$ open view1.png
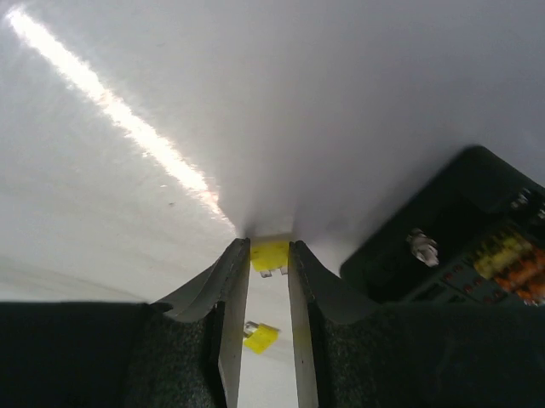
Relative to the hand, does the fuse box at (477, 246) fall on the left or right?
right
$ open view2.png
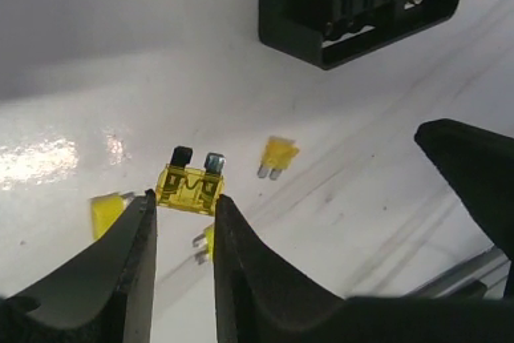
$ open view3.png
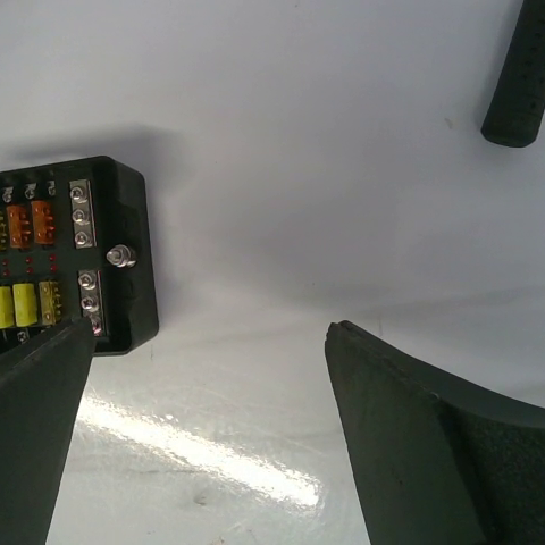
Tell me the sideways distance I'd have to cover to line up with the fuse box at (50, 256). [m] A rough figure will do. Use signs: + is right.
-0.07
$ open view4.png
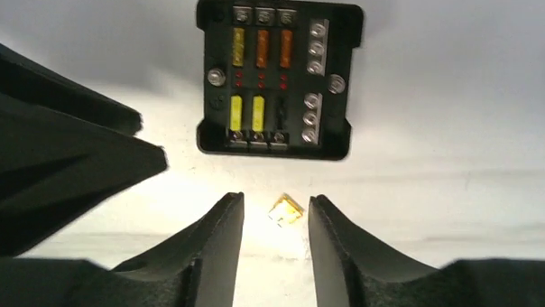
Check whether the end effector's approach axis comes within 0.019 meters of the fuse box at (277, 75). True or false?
True
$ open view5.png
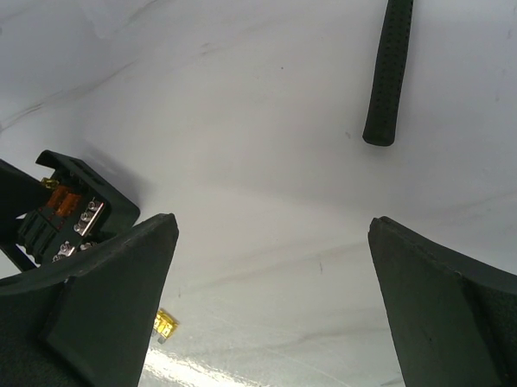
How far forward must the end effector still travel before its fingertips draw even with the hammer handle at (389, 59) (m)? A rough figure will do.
0.13
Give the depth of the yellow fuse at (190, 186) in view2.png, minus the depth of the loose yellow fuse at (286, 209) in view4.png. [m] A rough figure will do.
-0.10
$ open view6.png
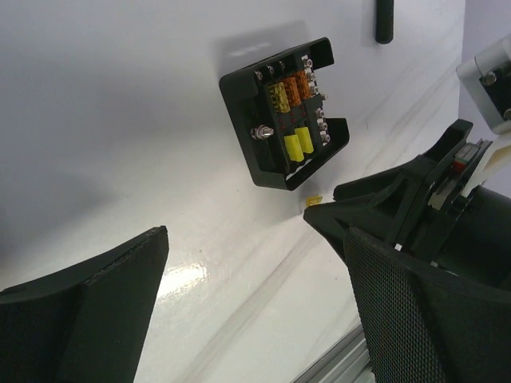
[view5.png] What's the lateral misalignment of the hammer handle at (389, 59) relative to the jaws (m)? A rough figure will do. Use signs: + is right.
+0.08
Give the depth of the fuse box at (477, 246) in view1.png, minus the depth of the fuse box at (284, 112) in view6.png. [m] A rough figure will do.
-0.09
